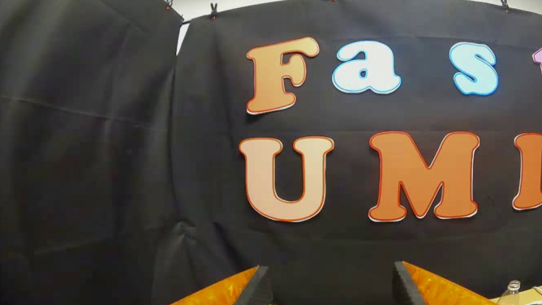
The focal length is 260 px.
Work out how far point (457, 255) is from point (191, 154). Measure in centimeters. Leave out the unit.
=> 103.7
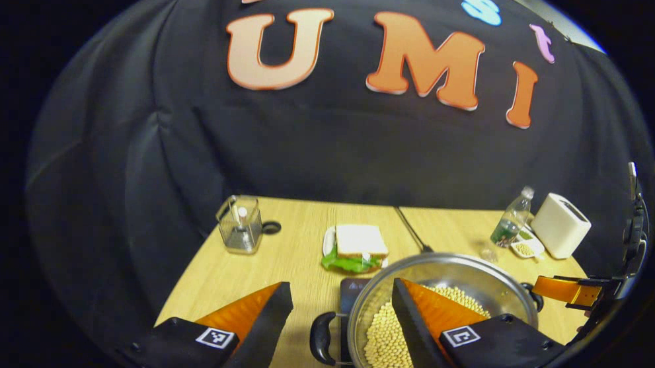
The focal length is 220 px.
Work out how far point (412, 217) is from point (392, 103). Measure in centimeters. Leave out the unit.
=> 38.0
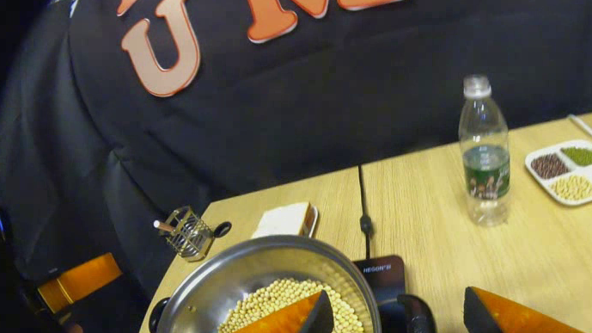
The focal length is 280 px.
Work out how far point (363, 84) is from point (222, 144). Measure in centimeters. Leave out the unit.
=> 42.3
